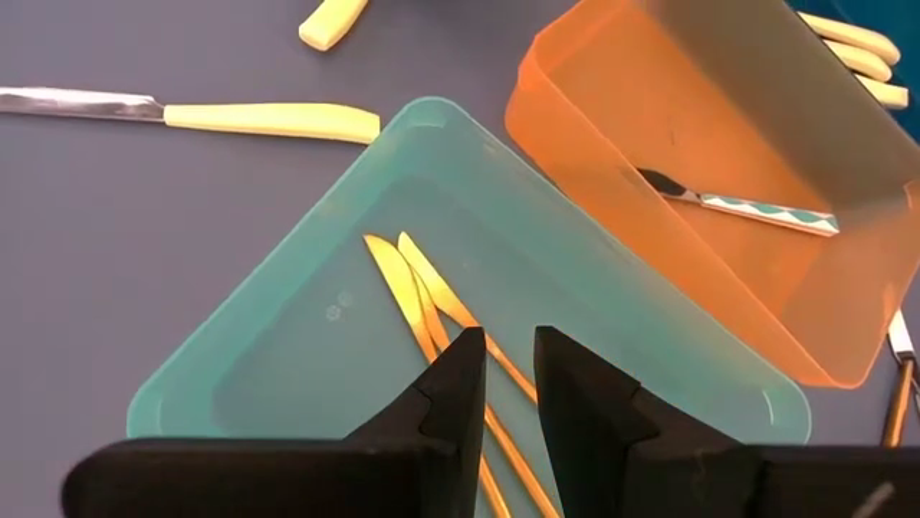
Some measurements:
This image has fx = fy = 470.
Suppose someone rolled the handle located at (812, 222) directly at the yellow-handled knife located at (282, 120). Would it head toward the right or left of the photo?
Left
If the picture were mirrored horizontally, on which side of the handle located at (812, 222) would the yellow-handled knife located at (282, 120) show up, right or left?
Right
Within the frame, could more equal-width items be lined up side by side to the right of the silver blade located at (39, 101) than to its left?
Yes
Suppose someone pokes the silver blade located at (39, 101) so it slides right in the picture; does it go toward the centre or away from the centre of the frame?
Toward the centre
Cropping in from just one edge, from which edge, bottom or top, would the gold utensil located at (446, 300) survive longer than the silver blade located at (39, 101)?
Top
